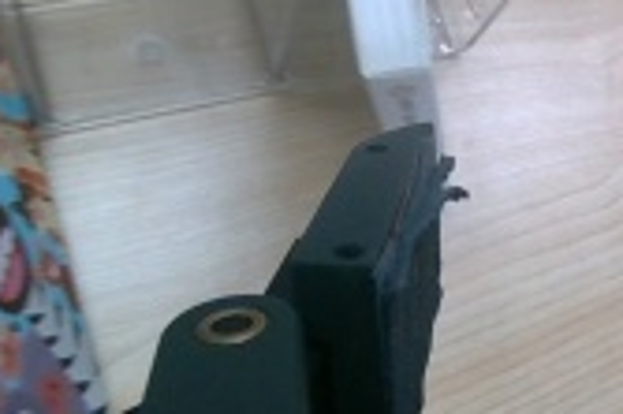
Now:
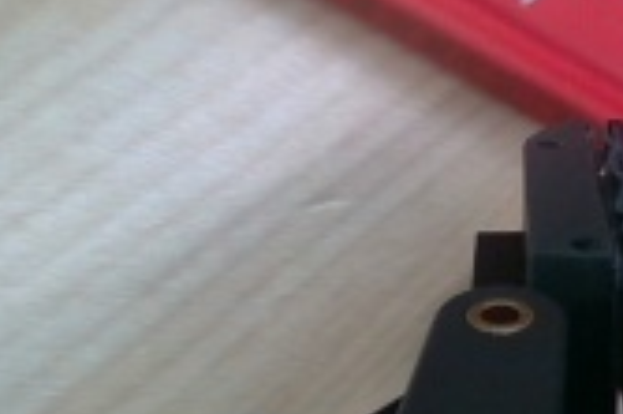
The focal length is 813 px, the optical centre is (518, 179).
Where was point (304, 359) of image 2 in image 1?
out of view
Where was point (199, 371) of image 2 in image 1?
out of view
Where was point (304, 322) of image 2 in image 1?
out of view
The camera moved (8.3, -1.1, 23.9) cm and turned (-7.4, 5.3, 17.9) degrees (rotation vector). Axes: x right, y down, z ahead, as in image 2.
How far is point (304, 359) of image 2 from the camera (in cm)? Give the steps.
Match in image 1: out of view, so can't triangulate
Depth ~ 10.8 cm
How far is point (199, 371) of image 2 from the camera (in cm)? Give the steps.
Match in image 1: out of view, so can't triangulate
Depth ~ 10.3 cm
